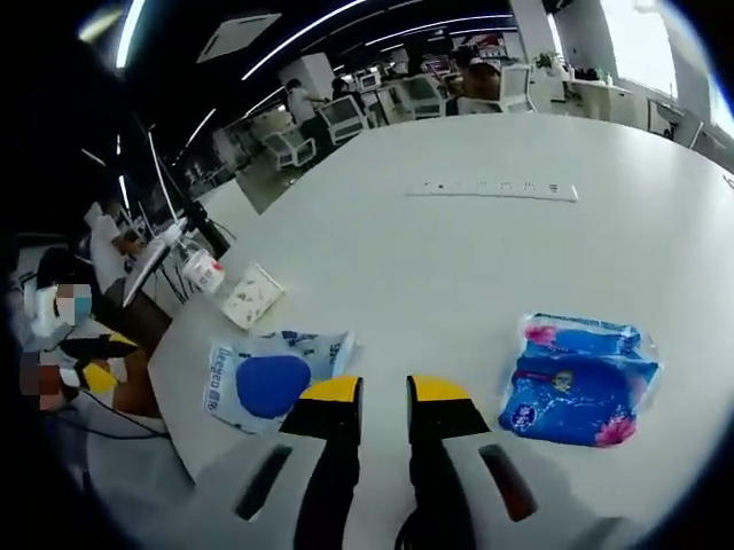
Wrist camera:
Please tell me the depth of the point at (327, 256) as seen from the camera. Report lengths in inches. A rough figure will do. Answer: ~14 inches.
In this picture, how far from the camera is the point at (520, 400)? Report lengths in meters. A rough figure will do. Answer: ~0.13 meters.
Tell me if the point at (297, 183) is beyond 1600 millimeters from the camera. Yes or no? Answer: No.
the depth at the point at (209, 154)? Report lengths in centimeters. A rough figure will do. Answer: ~398 centimeters.
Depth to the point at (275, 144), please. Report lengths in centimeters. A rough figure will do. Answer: ~267 centimeters.
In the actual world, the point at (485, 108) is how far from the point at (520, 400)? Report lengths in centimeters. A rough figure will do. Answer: ~232 centimeters.
